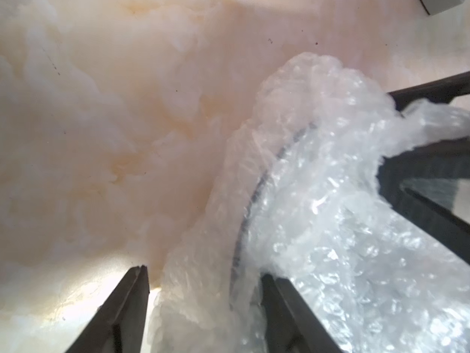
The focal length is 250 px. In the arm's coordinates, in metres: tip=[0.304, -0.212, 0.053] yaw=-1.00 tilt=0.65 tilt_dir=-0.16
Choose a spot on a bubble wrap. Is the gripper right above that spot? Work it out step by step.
Bubble wrap: at (404, 306)
Going straight down, the gripper lands at: (167, 247)
Error right in the image ~ 0.087 m
Error up in the image ~ -0.018 m
Image right, in the arm's axes = (cos(yaw), sin(yaw)) = (cos(-1.00), sin(-1.00)) = (0.540, -0.841)
Image up, in the arm's axes = (-sin(yaw), cos(yaw)) = (0.841, 0.540)
Move = error right * image right + error up * image up = 0.087 * (0.540, -0.841) + (-0.018) * (0.841, 0.540) = (0.032, -0.083) m
Goal = tip + move = (0.304, -0.212) + (0.032, -0.083) = (0.336, -0.295) m
Distance to move = sqrt(0.032**2 + (-0.083)**2) = 0.089 m
Lined up (within 0.02 m)? 0.089 >= 0.02, so no
